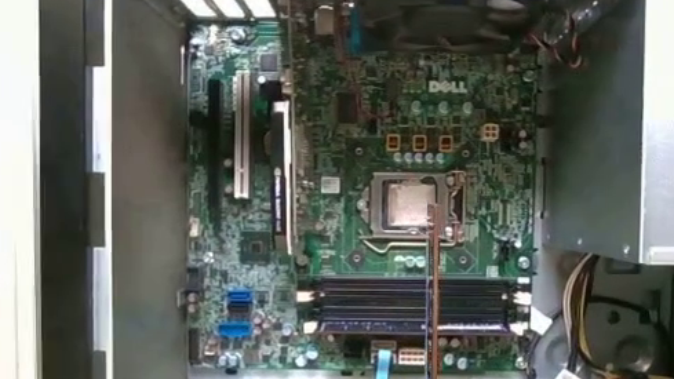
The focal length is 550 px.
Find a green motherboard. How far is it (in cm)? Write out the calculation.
Pixel: (397, 132)
Opposite edges: (189, 190), (532, 198)
Apparent span = √((532 - 189)² + (198 - 190)²) = 343 px
Physical span ≈ 24.3 cm
Depth = focal length × physical span / apparent span = 550 × 24.3 / 343 = 39.0 cm
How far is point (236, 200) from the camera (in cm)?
38.3
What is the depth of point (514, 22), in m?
0.28
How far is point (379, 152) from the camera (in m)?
0.38
